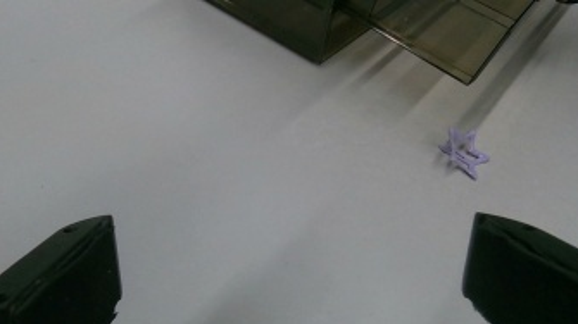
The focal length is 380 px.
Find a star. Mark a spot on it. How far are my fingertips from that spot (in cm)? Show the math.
Where the fingertips would meet: at (284, 231), depth ~ 11.4 cm
Star: at (466, 157), depth ~ 19.9 cm
Ahead = object depth - fingertip depth = 19.9 - 11.4 = 8.5 cm
Right of the fingertips ~ 10.5 cm
Down from the fingertips ~ -3.4 cm
Distance = sqrt(ahead**2 + right**2 + down**2) = sqrt(8.5**2 + 10.5**2 + (-3.4)**2) = 13.9 cm
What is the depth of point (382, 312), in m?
0.150
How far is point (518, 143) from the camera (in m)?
0.208
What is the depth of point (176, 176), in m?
0.183
